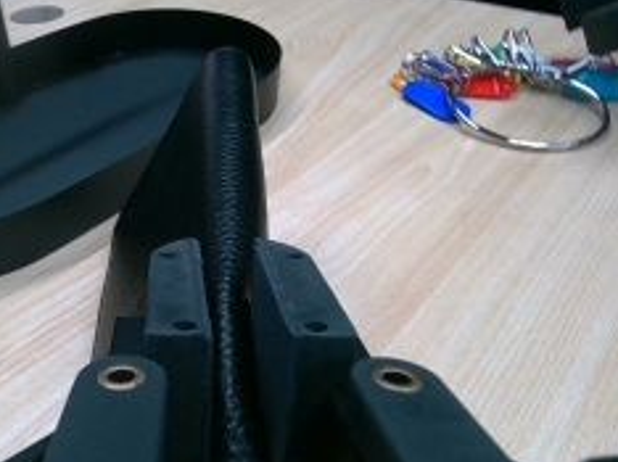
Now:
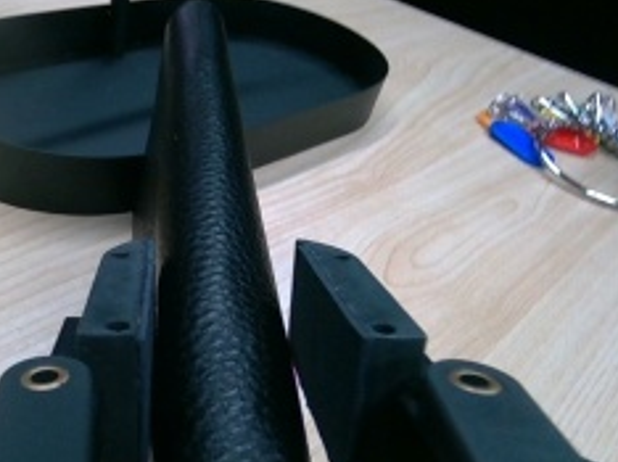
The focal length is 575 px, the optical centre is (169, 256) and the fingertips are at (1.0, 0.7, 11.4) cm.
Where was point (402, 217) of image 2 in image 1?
[303, 213]
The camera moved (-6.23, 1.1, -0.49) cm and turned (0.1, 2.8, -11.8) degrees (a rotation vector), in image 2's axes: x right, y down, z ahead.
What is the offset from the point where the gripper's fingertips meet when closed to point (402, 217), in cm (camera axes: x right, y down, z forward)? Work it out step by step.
In image 1: (303, 213)
Lens distortion: small
With the camera's turn undone = (303, 213) rotated by (-0.1, -2.8, 11.8) degrees = (280, 240)
Disparity in x = 280 - 402 = -122 px
Pixels from centre = 280 - 169 = 111 px
Depth = (focal length · move right - pixels from centre · move ahead) / disparity = (575 · (-6.23) - 111 · (-0.49)) / (-122) = (-3582.25 - (-54.39)) / (-122) = -3527.86 / (-122) = 28.9 cm
Right of the camera = (x - centre x) · depth / focal length = (402 - 169) · 28.9 / 575 = 11.7 cm
Down from the camera = (y - centre y) · depth / focal length = (217 - 256) · 28.9 / 575 = -2.0 cm
From the fingertips = (right, down, depth) - fingertips = (11.7, -2.0, 28.9) - (1.0, 0.7, 11.4) = (10.7, -2.7, 17.5) cm
Between the fingers? no
